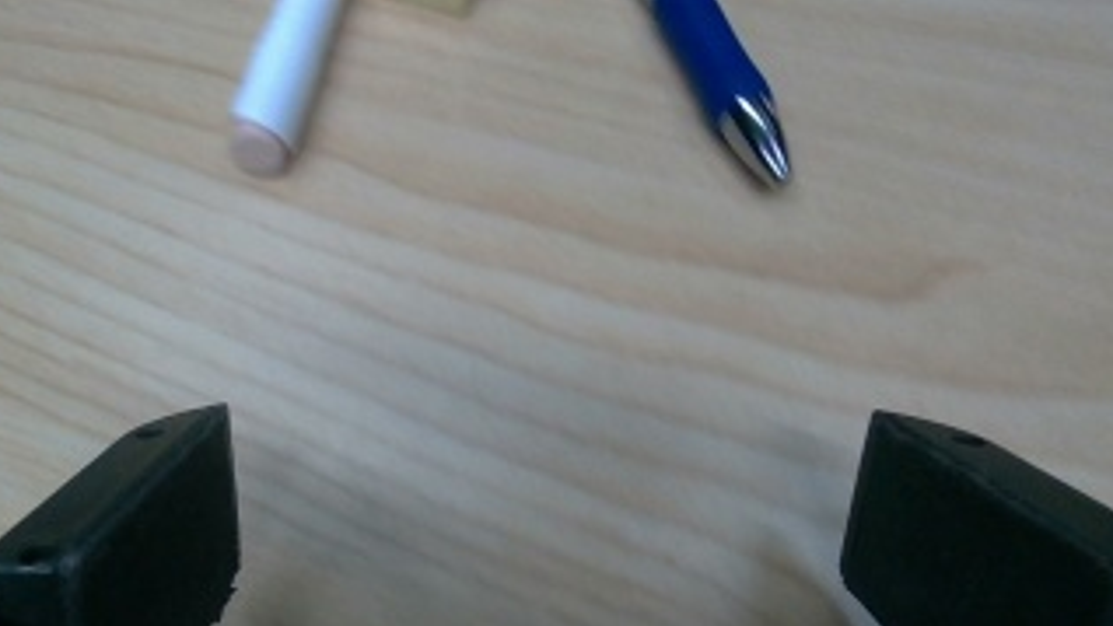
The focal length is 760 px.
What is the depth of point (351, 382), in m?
0.123
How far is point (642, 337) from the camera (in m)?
0.125
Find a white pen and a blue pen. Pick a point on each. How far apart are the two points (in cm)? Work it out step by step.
White pen: pixel (288, 61), depth ≈ 14.5 cm
Blue pen: pixel (729, 89), depth ≈ 14.0 cm
Gap across the image ≈ 8.3 cm
Depth gap = 14.5 - 14.0 = 0.5 cm
Total distance = sqrt(gap across the image^2 + depth gap^2) = sqrt(8.3^2 + 0.5^2) = 8.3 cm
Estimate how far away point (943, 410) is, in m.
0.118
